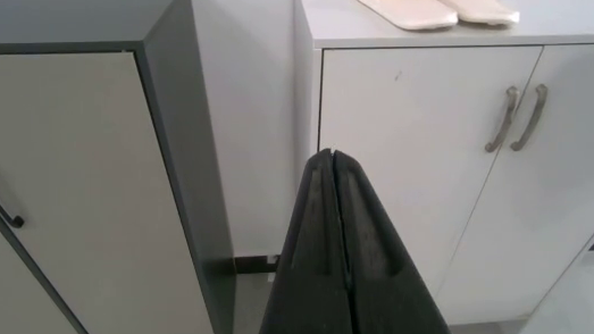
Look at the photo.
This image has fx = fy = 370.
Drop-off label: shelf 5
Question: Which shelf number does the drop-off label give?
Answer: The label gives shelf 5.

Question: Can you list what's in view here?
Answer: There are cabinets with doors and handles, some pale flat items on top of one of them, a wall, a bit of floor and the dark gripper in front.

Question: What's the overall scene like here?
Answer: It's a plain indoor space with a grey-framed cabinet on the left and a white cabinet on the right, separated by a gap showing a pale wall. Dark gripper fingers point up into the view from the bottom. A couple of pale, flat items rest on top of the white cabinet.

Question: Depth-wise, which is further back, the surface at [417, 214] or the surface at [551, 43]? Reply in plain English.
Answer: Of the surface at [417, 214] and the surface at [551, 43], the more distant from the viewpoint is the surface at [417, 214].

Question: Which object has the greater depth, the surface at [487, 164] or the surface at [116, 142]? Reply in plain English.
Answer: Of the surface at [487, 164] and the surface at [116, 142], the one with the larger depth is the surface at [487, 164].

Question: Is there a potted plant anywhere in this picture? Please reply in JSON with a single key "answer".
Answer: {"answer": "no"}

